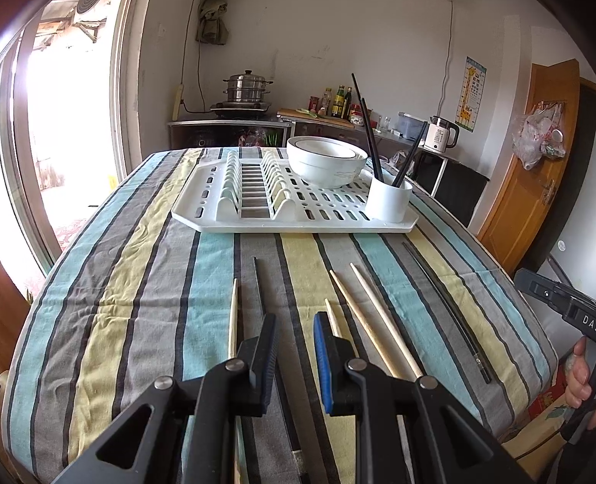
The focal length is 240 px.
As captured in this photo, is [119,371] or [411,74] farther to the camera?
[411,74]

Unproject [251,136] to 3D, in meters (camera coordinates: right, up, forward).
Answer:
(-0.270, 0.630, 1.290)

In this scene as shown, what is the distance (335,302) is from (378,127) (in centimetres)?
162.9

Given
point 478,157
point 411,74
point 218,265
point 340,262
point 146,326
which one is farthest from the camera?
point 478,157

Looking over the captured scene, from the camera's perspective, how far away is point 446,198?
1.703m

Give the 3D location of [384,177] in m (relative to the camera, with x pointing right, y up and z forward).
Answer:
(0.146, 0.111, 0.374)

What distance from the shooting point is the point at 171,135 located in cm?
118.2

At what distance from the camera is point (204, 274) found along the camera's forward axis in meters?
0.231

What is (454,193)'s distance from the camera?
5.467 ft

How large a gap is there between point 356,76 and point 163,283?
5.889 ft

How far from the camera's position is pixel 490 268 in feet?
1.076

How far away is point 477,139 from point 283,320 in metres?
2.345

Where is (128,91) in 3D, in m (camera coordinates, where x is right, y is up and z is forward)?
(-0.814, 0.756, 0.748)

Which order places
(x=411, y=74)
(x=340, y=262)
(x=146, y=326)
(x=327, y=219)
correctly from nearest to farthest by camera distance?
(x=146, y=326), (x=340, y=262), (x=327, y=219), (x=411, y=74)

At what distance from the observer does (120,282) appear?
201mm

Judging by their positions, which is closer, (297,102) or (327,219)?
(327,219)

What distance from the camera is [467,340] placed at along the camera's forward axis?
7.88 inches

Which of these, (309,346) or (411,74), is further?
(411,74)

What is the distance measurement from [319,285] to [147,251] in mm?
208

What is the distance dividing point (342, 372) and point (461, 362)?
0.662 feet

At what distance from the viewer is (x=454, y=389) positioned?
15.2cm

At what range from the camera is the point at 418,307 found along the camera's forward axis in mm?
234
